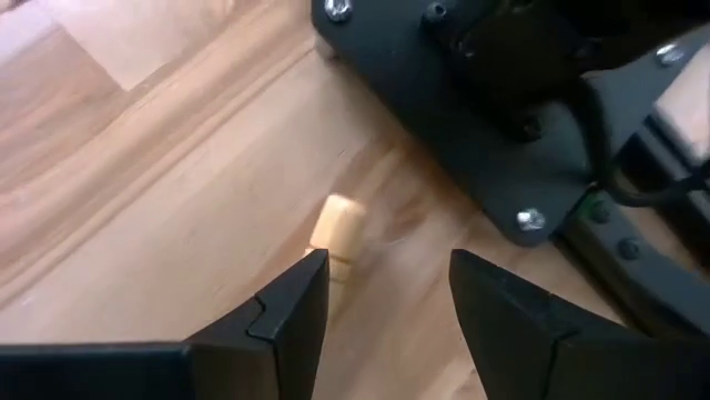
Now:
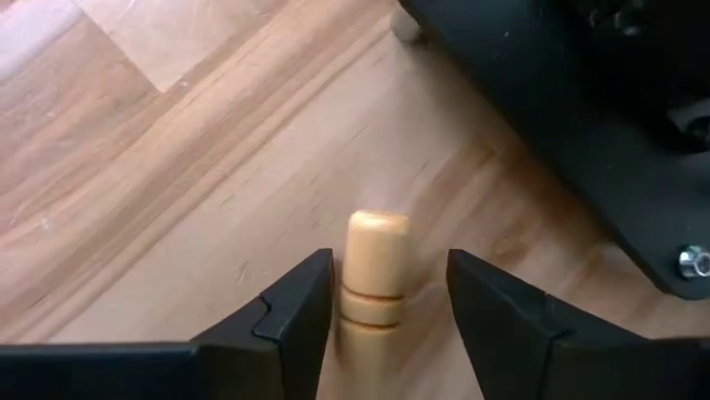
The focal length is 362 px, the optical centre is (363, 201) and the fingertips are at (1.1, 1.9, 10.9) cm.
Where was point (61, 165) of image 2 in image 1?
[37, 147]
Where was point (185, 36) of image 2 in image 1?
[146, 46]
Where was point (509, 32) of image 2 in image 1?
[395, 51]
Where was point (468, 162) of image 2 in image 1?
[376, 150]
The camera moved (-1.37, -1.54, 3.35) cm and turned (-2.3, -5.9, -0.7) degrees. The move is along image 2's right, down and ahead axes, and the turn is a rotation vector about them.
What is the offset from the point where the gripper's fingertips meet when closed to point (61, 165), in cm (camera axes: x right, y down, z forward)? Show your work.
Same point in image 1: (37, 147)
Lens distortion: small
With the camera's turn undone = (37, 147) rotated by (2.3, 5.9, 0.7) degrees = (98, 134)
Shift in x = 98 - 61 = 37 px
Pixels from centre = 98 - 363 = -265 px
Depth = (focal length * move right - pixels from centre * move ahead) / shift = (362 * (-1.37) - (-265) * 3.35) / 37 = (-495.94 - (-887.75)) / 37 = 391.81 / 37 = 10.6 cm
Right of the camera ~ -9.0 cm
Down from the camera ~ -1.1 cm
Offset = (right, down, depth) - fingertips = (-9.0, -1.1, 10.6) - (1.1, 1.9, 10.9) = (-10.1, -3.0, -0.3) cm
Between the fingers? no
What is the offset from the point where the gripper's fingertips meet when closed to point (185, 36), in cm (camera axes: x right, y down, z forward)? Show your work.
Same point in image 1: (146, 46)
Lens distortion: small
With the camera's turn undone = (146, 46) rotated by (2.3, 5.9, 0.7) degrees = (192, 35)
Shift in x = 192 - 185 = 7 px, too small to triangulate
Depth ~ 11.4 cm
Right of the camera = (x - centre x) * depth / focal length = (185 - 363) * 11.4 / 362 = -5.6 cm
Down from the camera = (y - centre y) * depth / focal length = (36 - 201) * 11.4 / 362 = -5.2 cm
Offset = (right, down, depth) - fingertips = (-5.6, -5.2, 11.4) - (1.1, 1.9, 10.9) = (-6.7, -7.1, 0.5) cm
Between the fingers? no
